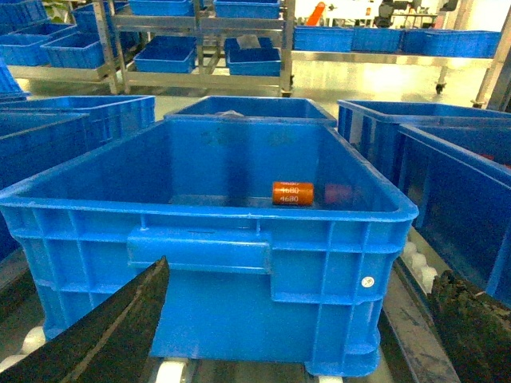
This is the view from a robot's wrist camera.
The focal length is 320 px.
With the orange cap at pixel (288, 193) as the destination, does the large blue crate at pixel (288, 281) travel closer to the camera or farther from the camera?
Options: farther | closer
farther
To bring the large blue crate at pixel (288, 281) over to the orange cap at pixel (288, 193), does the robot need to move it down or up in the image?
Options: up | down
up
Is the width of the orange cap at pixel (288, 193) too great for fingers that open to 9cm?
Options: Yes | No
No
